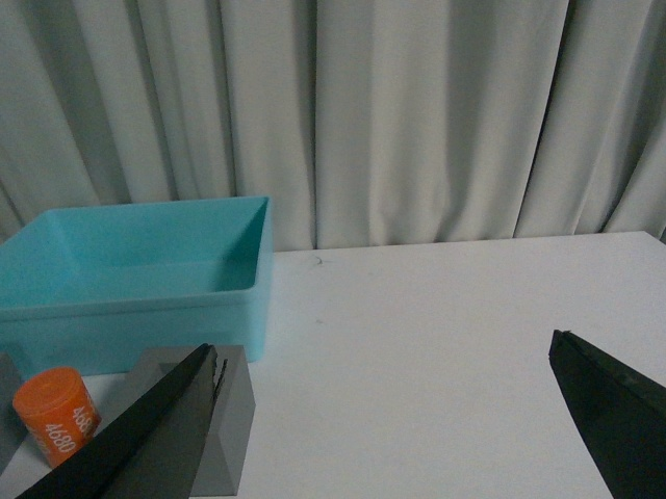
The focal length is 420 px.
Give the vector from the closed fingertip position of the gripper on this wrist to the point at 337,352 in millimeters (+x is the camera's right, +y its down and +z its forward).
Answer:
(-3, 91, 375)

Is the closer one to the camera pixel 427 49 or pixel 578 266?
pixel 427 49

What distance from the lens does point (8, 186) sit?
58.3 centimetres

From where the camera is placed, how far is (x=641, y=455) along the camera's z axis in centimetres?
7.5

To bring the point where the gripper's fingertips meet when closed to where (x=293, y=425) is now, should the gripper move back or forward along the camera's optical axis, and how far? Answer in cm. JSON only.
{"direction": "forward", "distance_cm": 29.5}

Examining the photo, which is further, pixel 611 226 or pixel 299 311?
pixel 611 226

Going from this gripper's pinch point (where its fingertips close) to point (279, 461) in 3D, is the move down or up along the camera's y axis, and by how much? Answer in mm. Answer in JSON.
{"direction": "down", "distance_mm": 161}

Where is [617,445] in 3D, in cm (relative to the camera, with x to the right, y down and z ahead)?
(5.6, 3.7, 8.0)

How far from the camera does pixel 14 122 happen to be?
0.530 m

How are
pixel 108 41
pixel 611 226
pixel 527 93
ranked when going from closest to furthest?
pixel 108 41 → pixel 527 93 → pixel 611 226

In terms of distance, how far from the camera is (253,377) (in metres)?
0.446

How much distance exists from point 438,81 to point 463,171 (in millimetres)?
138

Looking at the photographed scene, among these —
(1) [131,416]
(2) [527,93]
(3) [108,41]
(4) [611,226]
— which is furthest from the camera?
(4) [611,226]

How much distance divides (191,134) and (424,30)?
0.323 metres

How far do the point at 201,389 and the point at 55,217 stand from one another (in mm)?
627

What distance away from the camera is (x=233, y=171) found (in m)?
0.599

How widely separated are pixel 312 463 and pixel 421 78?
0.468m

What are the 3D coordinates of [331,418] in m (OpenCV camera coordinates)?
(-0.002, 0.159, 0.401)

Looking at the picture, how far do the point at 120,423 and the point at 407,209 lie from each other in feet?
1.994

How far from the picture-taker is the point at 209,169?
579mm

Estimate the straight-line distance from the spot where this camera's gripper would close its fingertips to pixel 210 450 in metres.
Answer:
0.257

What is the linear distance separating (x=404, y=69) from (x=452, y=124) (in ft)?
0.349

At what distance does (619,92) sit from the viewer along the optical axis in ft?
1.779

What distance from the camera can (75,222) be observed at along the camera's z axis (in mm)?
596

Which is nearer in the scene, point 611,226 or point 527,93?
point 527,93

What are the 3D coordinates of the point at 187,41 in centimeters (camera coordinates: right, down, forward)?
(-17.2, -25.3, 48.5)

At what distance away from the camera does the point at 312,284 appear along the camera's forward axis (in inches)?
23.34
